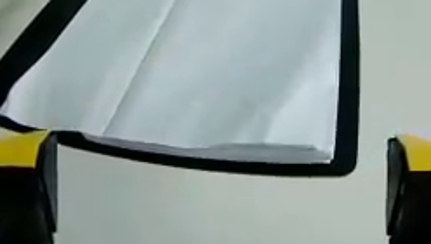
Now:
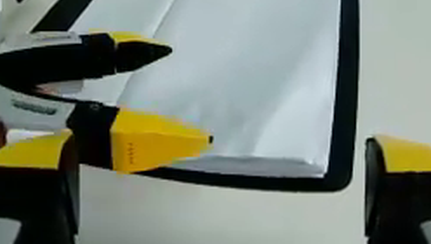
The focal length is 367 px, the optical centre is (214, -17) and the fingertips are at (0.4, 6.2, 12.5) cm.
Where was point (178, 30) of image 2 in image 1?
[184, 24]
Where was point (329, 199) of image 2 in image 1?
[336, 183]
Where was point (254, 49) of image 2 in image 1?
[260, 44]
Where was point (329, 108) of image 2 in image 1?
[334, 99]
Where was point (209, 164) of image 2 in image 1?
[220, 152]
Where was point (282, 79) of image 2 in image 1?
[290, 72]
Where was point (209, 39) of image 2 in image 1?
[215, 33]
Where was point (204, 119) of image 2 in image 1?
[213, 109]
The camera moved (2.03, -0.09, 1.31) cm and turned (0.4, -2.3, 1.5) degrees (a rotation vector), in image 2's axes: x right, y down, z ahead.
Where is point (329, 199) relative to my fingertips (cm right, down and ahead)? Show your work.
Match in image 1: (336, 183)
Lens distortion: too large to triangulate
Depth ≈ 17.6 cm
Right of the camera ≈ 6.6 cm
Down from the camera ≈ 12.3 cm
Offset = (right, down, depth) - fingertips = (6.6, 12.3, 17.6) - (0.4, 6.2, 12.5) = (6.2, 6.1, 5.1) cm
Between the fingers? no
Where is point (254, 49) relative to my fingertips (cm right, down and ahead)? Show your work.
Match in image 1: (260, 44)
Lens distortion: small
Corrected for the turn = (260, 44) rotated by (-0.4, 2.3, -1.5) degrees = (277, 46)
Disparity in x = 277 - 254 = 23 px
Pixels from centre = 277 - 214 = 63 px
Depth = (focal length · move right - pixels from centre · move ahead) / disparity = (367 · 2.03 - 63 · 1.31) / 23 = (745.01 - 82.53) / 23 = 662.48 / 23 = 28.8 cm
Right of the camera = (x - centre x) · depth / focal length = (254 - 214) · 28.8 / 367 = 3.1 cm
Down from the camera = (y - centre y) · depth / focal length = (49 - (-17)) · 28.8 / 367 = 5.2 cm
Offset = (right, down, depth) - fingertips = (3.1, 5.2, 28.8) - (0.4, 6.2, 12.5) = (2.7, -1.0, 16.3) cm
Between the fingers? no
